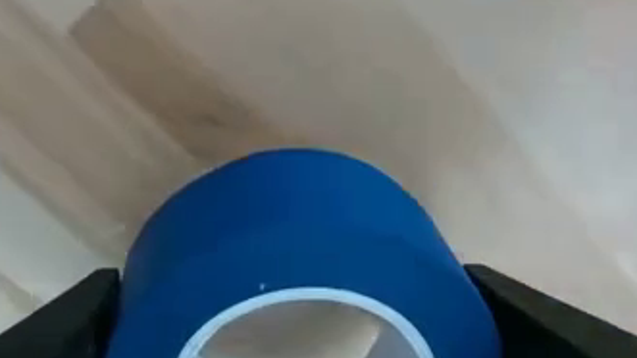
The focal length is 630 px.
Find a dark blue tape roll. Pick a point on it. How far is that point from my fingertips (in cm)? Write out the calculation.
Where the fingertips would meet: pixel (306, 302), depth ≈ 10.9 cm
Dark blue tape roll: pixel (293, 218), depth ≈ 8.1 cm
Forward = object depth − fingertip depth = 8.1 − 10.9 = -2.8 cm
Right of the fingertips ≈ -0.4 cm
Down from the fingertips ≈ -1.6 cm
Straight-line distance = √(forward² + right² + down²) = √((-2.8)² + (-0.4)² + (-1.6)²) = 3.2 cm
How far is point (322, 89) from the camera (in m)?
0.108
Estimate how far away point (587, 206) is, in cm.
12.1
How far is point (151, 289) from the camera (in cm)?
8.3
